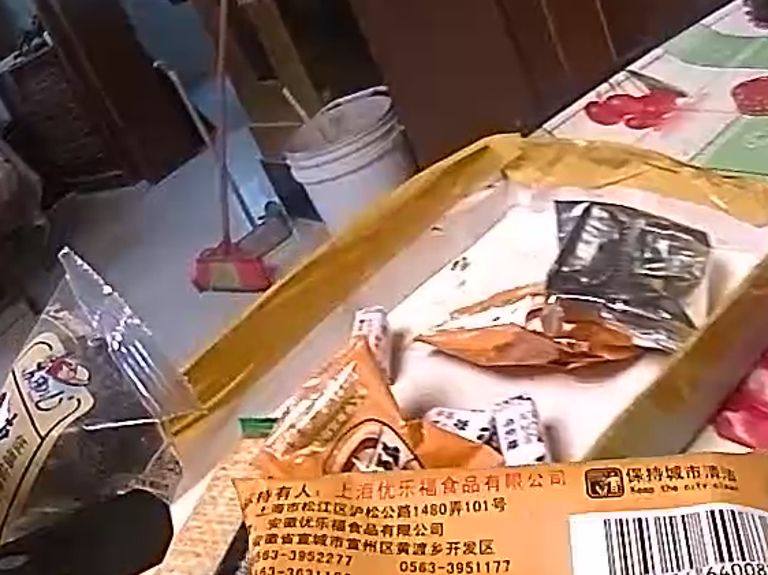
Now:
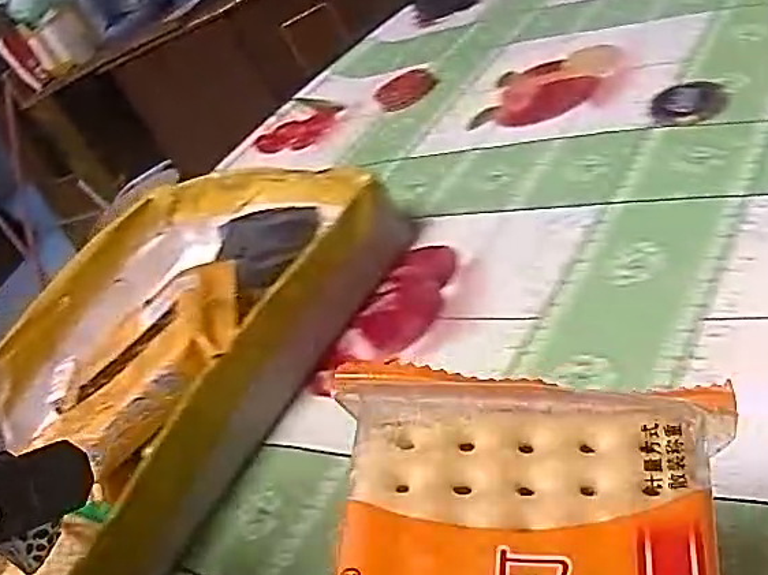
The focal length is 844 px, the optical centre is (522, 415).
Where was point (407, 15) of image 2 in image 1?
[740, 9]
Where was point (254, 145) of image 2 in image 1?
[584, 111]
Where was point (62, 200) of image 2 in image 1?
[259, 103]
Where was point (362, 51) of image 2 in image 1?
[696, 36]
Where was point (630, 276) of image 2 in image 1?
out of view
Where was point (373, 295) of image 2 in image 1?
out of view
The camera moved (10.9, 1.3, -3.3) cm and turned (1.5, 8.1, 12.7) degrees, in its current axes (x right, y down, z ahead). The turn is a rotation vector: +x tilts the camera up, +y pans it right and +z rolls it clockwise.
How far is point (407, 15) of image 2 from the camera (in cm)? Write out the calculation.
Same point in image 1: (740, 9)
Lens distortion: too large to triangulate
Depth by eye: about 64.8 cm
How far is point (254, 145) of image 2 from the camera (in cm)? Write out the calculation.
Same point in image 1: (584, 111)
Lens distortion: too large to triangulate
Depth by eye: about 52.9 cm
